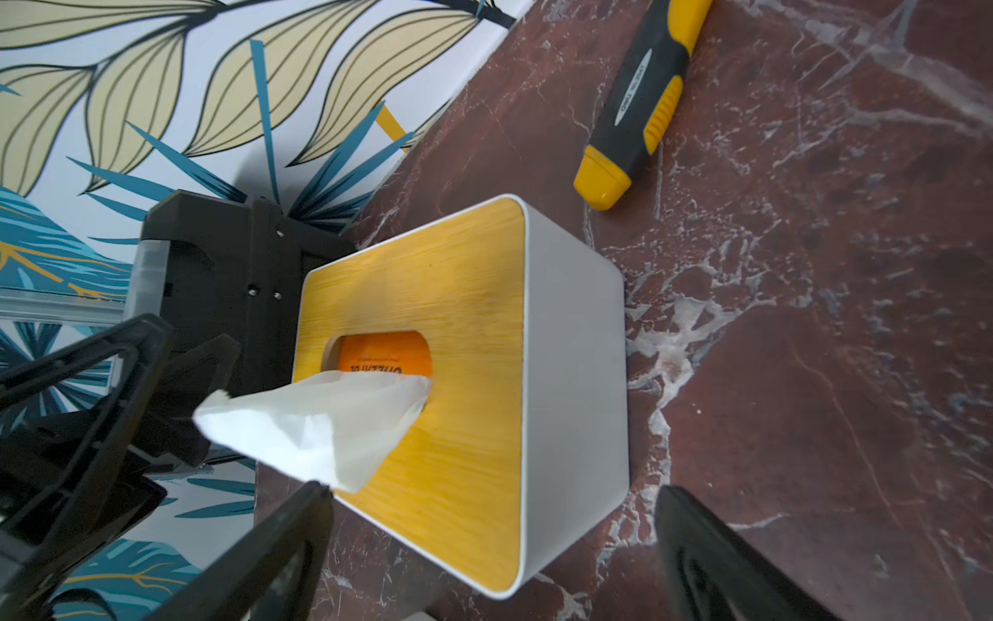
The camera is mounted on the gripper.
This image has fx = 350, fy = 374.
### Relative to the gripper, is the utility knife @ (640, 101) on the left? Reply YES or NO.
NO

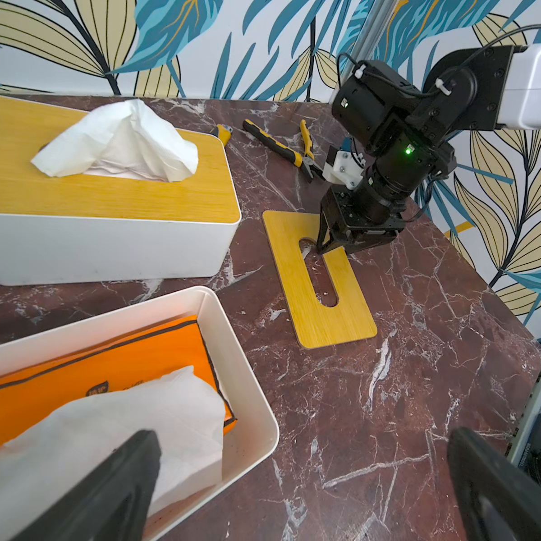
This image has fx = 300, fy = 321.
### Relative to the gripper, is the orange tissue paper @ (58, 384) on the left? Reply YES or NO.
YES

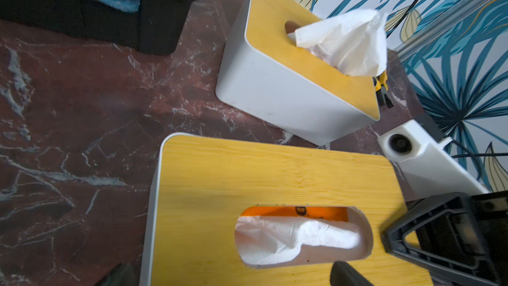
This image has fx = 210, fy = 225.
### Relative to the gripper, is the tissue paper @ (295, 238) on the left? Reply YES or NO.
NO

